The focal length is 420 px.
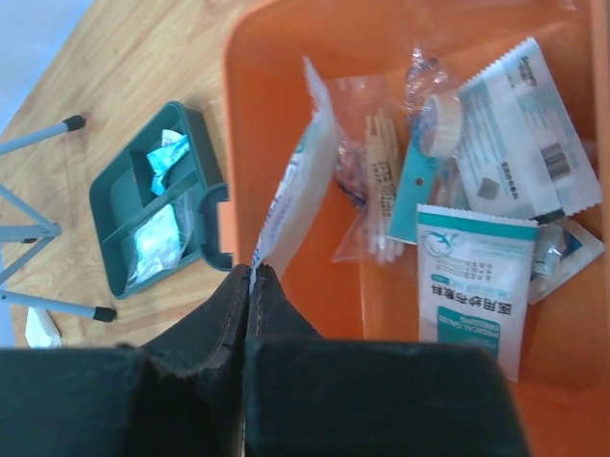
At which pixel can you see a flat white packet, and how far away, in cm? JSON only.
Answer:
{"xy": [296, 184], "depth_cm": 14.8}

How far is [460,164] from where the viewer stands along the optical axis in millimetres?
246

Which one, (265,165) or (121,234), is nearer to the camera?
(265,165)

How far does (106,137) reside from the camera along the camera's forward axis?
0.524 meters

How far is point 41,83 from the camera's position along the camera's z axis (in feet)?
2.117

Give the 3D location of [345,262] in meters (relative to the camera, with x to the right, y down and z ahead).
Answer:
(0.027, 0.024, 0.292)

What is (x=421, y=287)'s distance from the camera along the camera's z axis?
0.262 meters

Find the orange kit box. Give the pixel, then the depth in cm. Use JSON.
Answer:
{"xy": [286, 40], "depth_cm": 22.4}

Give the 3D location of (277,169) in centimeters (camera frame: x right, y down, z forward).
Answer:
(-1.6, -3.4, 23.9)

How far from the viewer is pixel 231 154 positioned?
8.33 inches

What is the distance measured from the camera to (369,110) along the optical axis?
0.926ft

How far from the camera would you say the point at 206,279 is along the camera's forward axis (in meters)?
0.418

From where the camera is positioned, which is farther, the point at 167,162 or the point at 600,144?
the point at 167,162

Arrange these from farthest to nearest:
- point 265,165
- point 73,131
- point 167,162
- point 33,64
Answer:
point 33,64 → point 73,131 → point 167,162 → point 265,165

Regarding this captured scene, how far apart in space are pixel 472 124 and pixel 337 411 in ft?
0.802

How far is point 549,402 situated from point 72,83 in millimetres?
660

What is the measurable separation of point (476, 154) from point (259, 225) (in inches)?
5.03

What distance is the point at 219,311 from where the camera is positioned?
0.315 ft

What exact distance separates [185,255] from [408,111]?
0.890ft
